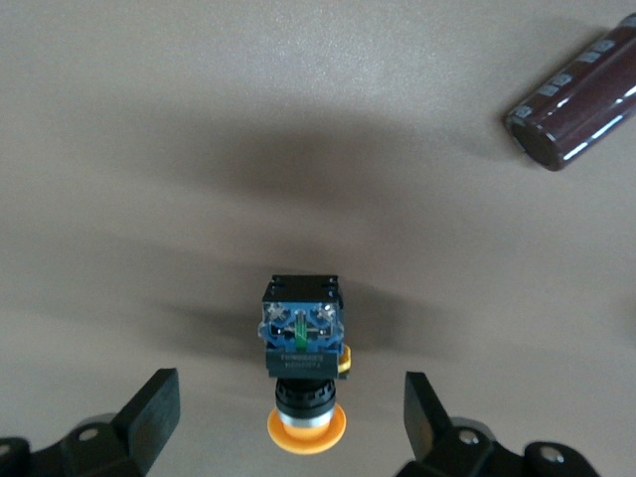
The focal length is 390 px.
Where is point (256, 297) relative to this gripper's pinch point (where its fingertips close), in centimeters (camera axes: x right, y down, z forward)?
(-2.1, -3.1, 2.7)

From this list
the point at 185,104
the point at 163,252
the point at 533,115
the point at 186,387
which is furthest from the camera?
the point at 186,387

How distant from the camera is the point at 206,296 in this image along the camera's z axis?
19.1 centimetres

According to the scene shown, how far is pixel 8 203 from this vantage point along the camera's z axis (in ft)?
0.586

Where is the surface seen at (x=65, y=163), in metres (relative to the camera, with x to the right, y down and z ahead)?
(-0.115, -0.035, 0.172)

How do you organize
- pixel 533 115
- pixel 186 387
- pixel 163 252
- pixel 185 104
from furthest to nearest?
pixel 186 387 → pixel 163 252 → pixel 185 104 → pixel 533 115

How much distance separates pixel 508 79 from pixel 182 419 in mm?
236

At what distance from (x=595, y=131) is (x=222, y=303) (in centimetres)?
17.3

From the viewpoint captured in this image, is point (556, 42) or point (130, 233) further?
point (130, 233)

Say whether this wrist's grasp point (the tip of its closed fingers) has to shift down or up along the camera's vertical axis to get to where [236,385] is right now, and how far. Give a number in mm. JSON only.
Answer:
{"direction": "down", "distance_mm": 19}

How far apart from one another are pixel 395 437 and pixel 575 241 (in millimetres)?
140

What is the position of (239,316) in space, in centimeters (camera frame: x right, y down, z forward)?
(-4.1, 3.9, 19.5)

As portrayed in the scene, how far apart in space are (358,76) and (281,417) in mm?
157

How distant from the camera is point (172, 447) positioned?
0.225 m

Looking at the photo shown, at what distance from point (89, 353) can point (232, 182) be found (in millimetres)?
125

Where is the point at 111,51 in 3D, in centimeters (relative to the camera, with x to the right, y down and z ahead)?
(-8.5, -7.7, 15.6)

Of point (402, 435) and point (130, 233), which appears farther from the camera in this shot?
point (402, 435)

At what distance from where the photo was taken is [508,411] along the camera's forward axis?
8.16 inches

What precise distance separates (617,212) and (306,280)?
0.143 meters

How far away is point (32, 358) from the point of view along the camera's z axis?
0.207 metres

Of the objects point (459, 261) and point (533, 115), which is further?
point (459, 261)

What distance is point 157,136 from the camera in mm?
166

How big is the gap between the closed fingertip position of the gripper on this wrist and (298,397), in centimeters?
1.8

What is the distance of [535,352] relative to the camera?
19.5cm

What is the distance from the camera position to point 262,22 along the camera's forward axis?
150 millimetres

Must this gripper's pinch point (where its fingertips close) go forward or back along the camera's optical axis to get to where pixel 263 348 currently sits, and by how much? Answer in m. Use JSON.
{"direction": "forward", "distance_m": 0.037}

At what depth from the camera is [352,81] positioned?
156mm
